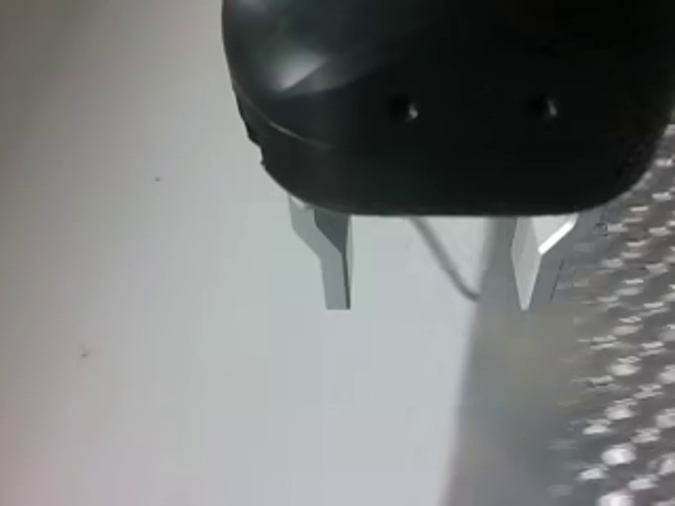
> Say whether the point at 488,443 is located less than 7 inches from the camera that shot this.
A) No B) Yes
A
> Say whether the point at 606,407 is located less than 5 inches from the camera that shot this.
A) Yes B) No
B
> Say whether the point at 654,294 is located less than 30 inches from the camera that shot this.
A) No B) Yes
B
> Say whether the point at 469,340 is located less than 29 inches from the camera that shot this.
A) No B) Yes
B
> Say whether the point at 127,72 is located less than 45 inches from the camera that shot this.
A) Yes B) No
A
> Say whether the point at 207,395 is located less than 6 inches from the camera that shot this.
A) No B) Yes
A
